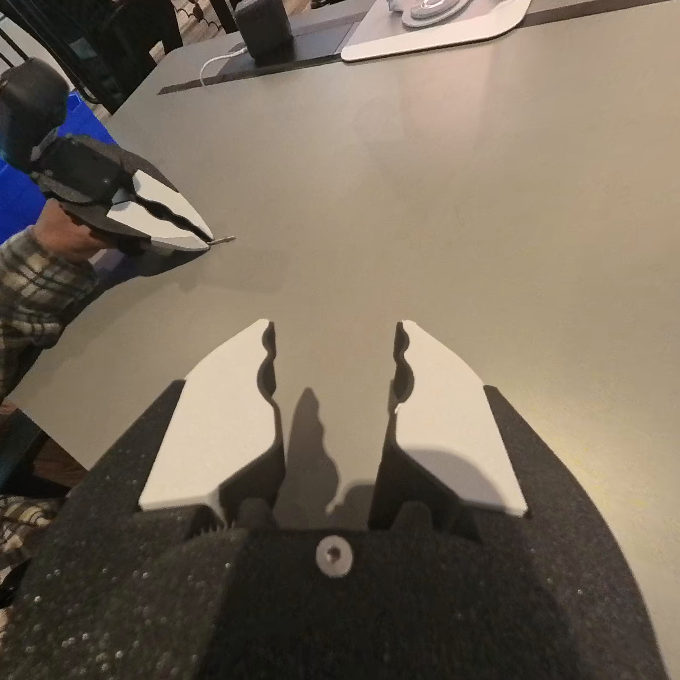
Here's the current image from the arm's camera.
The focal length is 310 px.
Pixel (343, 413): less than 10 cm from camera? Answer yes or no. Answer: No
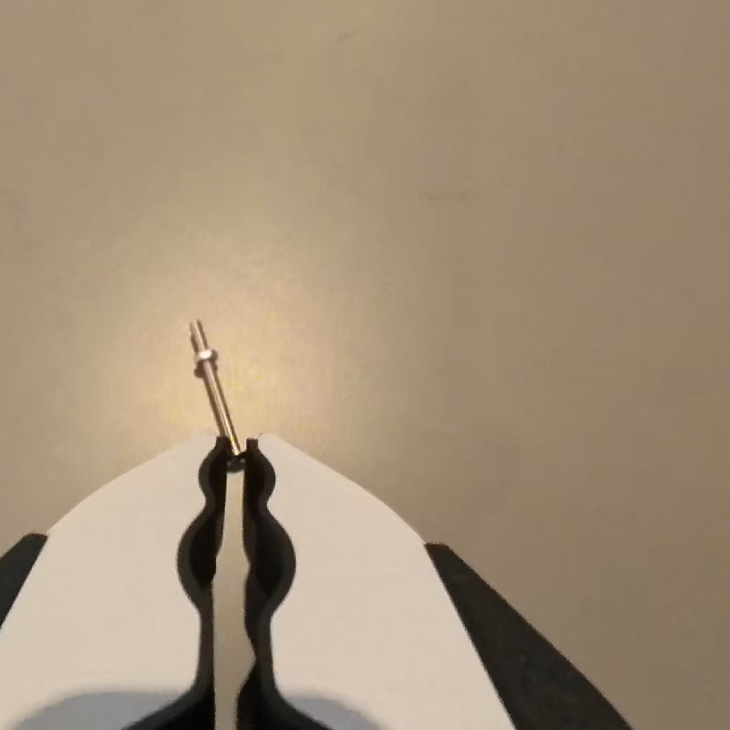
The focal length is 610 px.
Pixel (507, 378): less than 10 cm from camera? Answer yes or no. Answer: No
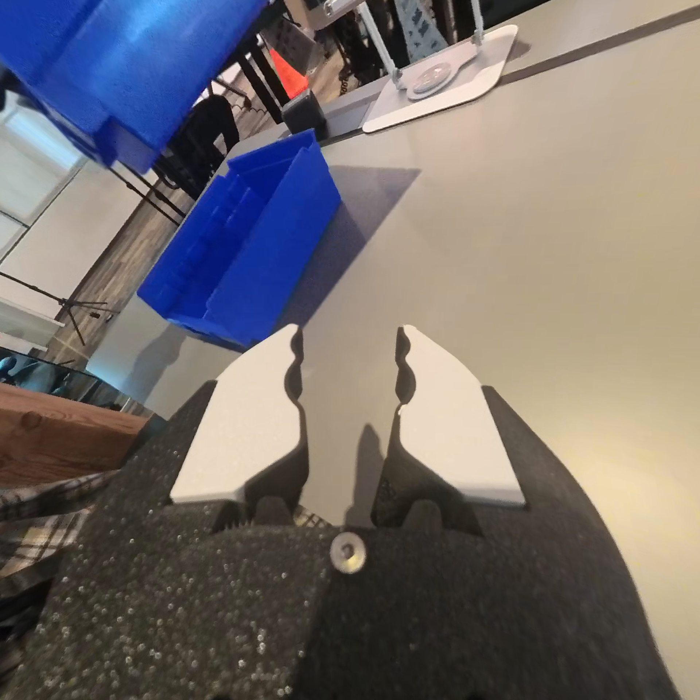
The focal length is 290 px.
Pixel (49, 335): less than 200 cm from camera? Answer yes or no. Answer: No
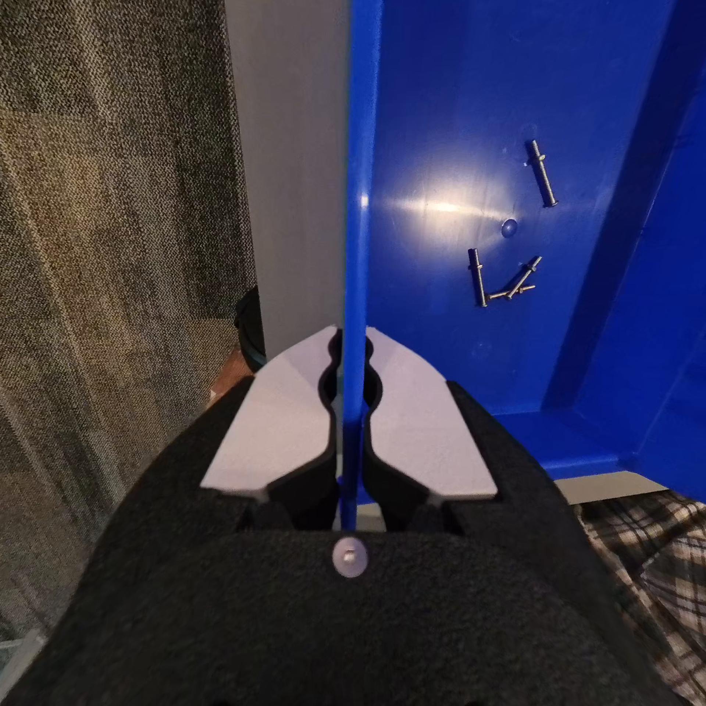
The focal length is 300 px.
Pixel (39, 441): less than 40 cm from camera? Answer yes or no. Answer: No
